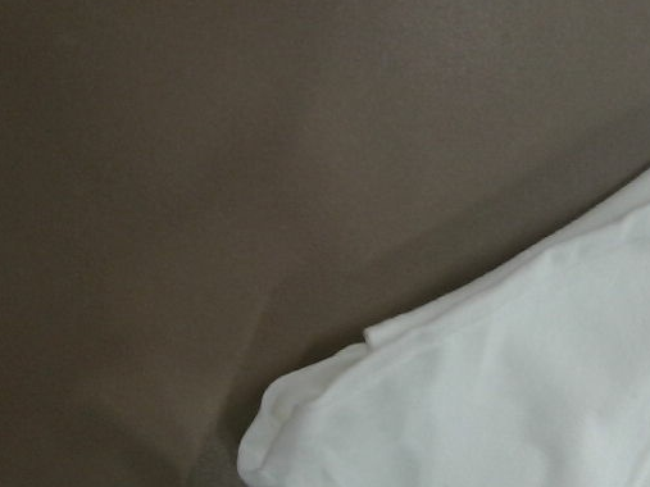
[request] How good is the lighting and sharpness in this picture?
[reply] The picture is dim and rather soft, with faint shadows and little fine detail.
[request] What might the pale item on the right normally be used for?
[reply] It looks like cloth, but its exact use isn't clear.
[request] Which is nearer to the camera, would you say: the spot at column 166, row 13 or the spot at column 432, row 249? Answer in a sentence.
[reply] That would be the spot at column 166, row 13.
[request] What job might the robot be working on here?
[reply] It may be handling or folding a piece of fabric, though no action is clearly visible.
